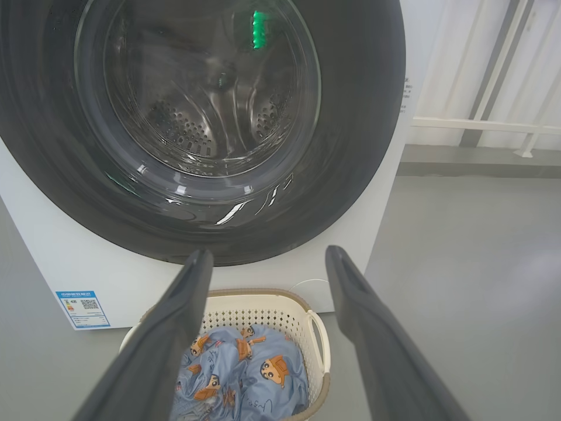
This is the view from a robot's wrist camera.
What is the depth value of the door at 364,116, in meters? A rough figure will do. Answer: approx. 0.38 m
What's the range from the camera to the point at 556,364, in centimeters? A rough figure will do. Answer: approx. 59 cm
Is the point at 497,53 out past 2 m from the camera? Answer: no
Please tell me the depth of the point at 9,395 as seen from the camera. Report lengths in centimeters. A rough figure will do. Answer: approx. 47 cm
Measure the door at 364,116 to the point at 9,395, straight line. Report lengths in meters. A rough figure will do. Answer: approx. 0.75 m
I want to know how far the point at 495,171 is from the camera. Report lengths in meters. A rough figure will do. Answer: approx. 1.47 m
